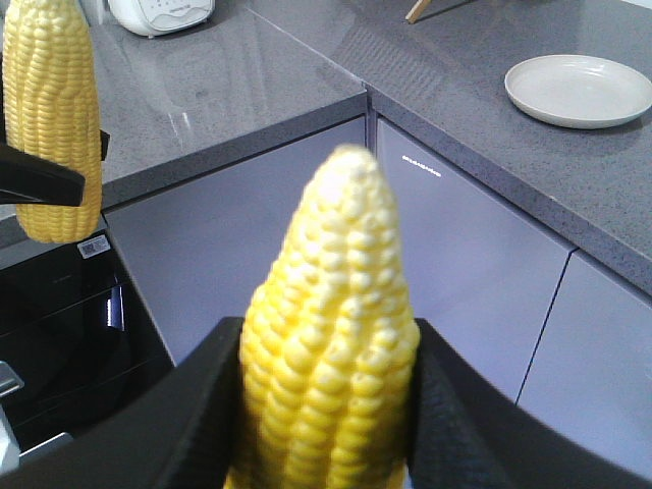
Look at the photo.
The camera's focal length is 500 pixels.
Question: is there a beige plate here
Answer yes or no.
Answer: Yes

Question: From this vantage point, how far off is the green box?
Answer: I don't see the green box anywhere in the frame.

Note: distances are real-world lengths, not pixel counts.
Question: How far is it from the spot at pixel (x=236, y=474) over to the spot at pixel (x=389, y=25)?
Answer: Around 107.7 centimetres.

